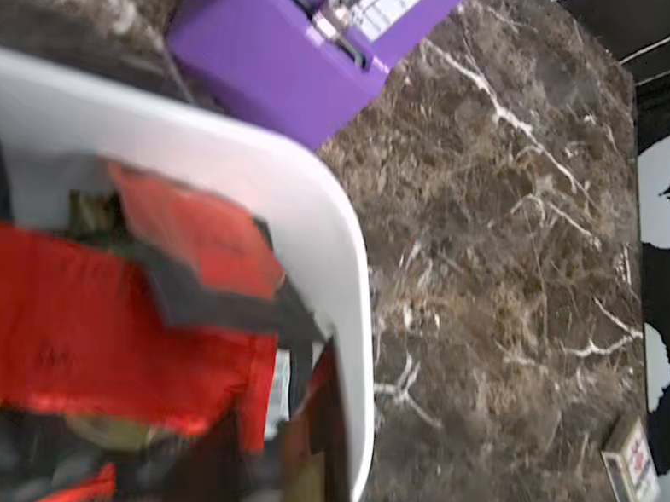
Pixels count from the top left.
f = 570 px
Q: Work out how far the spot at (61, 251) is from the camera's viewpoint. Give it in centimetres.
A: The depth is 20.0 cm.
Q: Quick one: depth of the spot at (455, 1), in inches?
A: 10.4 in from the camera.
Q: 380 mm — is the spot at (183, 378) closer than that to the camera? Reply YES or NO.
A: YES
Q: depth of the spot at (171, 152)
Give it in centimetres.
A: I'd estimate 23.5 cm.
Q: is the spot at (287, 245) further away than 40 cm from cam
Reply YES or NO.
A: NO
